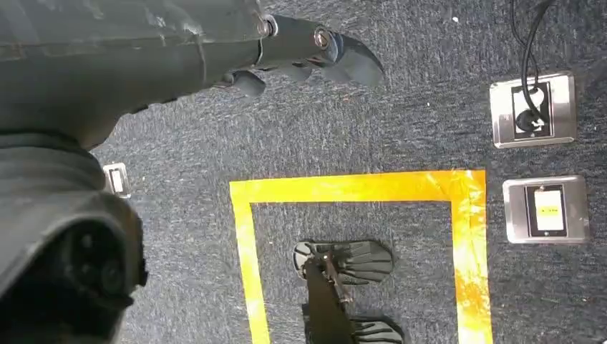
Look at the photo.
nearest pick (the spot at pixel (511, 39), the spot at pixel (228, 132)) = the spot at pixel (511, 39)
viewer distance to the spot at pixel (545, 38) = 49 cm
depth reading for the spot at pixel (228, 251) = 83 cm
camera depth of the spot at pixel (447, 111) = 56 cm
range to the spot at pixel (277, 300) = 79 cm
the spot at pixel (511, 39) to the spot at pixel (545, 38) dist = 5 cm
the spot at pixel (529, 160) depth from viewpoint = 52 cm
